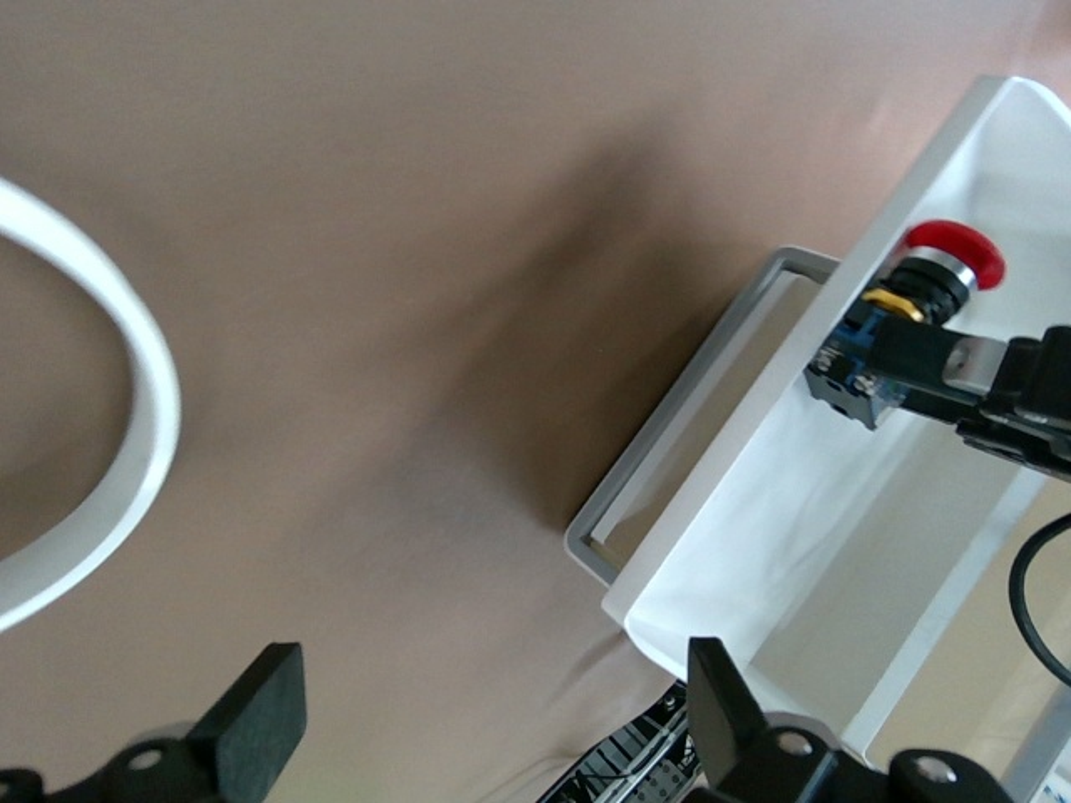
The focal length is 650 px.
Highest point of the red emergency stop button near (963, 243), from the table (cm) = 16.8
